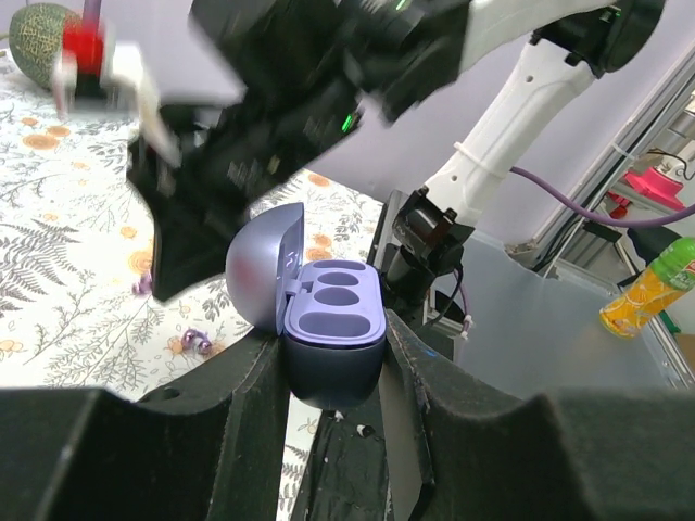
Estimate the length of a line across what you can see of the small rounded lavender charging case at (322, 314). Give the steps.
Real size ~ 5.5 cm
Opposite edges: (256, 217), (372, 388)
Size in the image = sqrt((372 - 256)**2 + (388 - 217)**2) = 207 px
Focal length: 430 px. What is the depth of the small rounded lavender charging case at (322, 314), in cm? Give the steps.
Depth = focal length * real size / size in the image = 430 * 5.5 / 207 = 11.4 cm
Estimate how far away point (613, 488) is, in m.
0.03
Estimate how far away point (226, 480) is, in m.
0.06
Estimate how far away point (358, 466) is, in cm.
38.1
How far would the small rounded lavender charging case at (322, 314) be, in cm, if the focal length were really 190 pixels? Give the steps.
Depth = focal length * real size / size in the image = 190 * 5.5 / 207 = 5.0 cm
